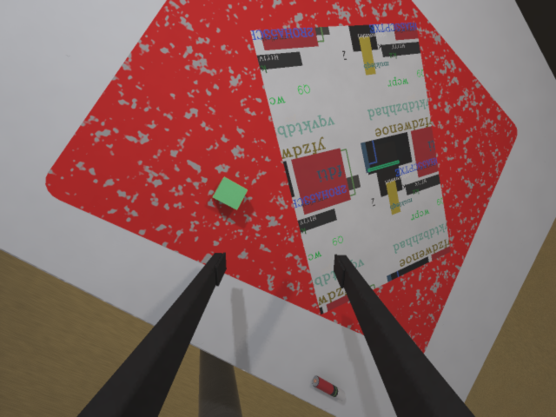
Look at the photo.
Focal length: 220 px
* **the surface at (x=134, y=240) depth value:** 18.8 cm
* **closest to lens, the block at (x=229, y=193) or the battery at (x=328, y=388):** the block
* **the surface at (x=503, y=112) range from camera:** 33.0 cm
* **depth of the surface at (x=504, y=3):** 31.8 cm
* **depth of the surface at (x=411, y=19):** 26.7 cm
* **range the block at (x=229, y=193) to the battery at (x=328, y=388):** 23.9 cm
* **the surface at (x=56, y=384) z-depth:** 95.2 cm
* **true distance the surface at (x=105, y=375) to the surface at (x=134, y=240):** 128.0 cm
